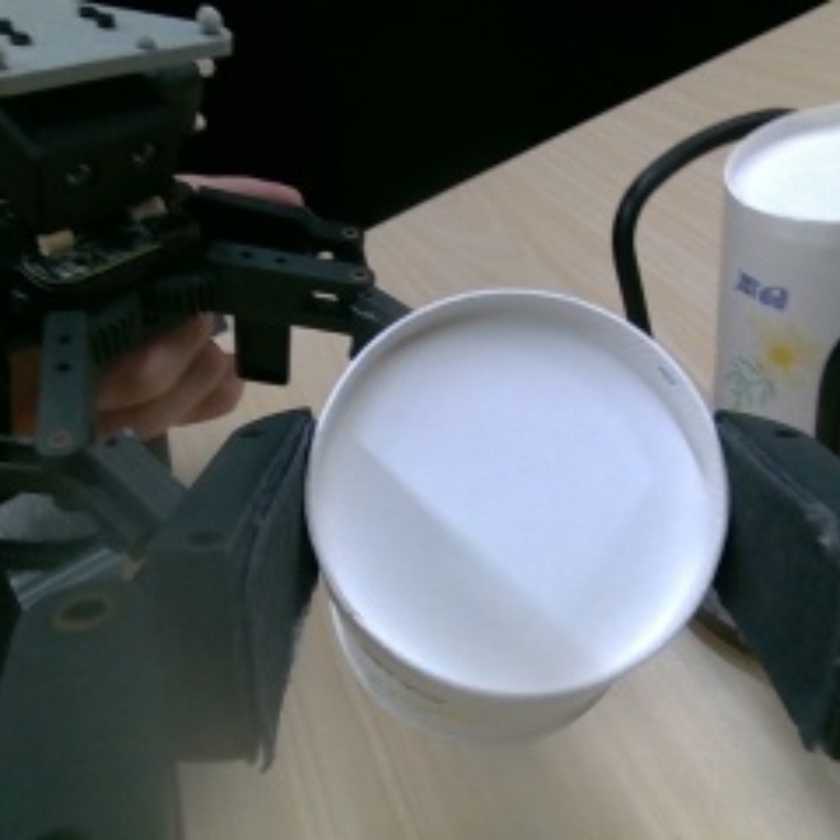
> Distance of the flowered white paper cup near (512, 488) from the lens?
9.0 cm
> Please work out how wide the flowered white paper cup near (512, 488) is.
4.9 cm
